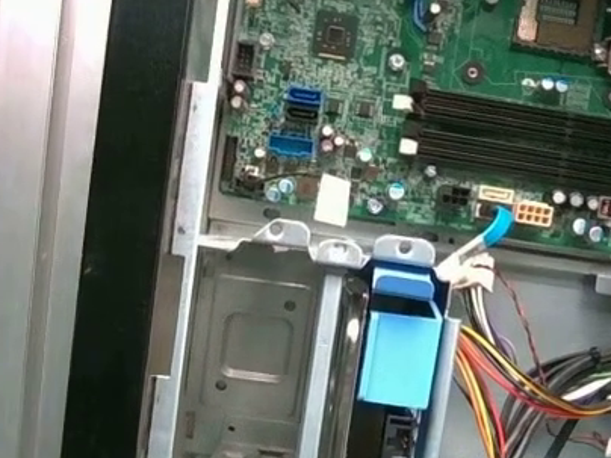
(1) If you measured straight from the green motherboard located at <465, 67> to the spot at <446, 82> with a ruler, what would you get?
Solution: 12 millimetres
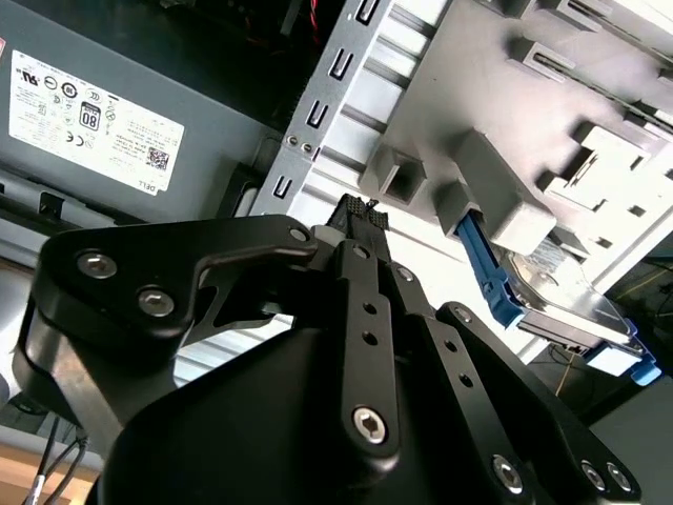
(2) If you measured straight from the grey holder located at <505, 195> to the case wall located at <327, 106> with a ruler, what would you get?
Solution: 129 millimetres
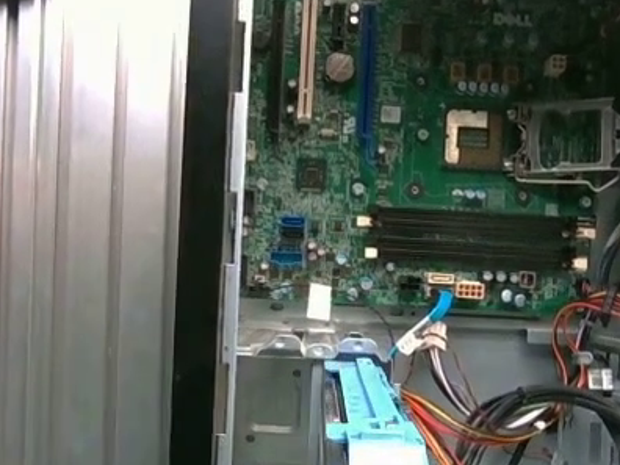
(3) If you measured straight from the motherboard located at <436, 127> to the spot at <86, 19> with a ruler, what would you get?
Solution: 260 millimetres
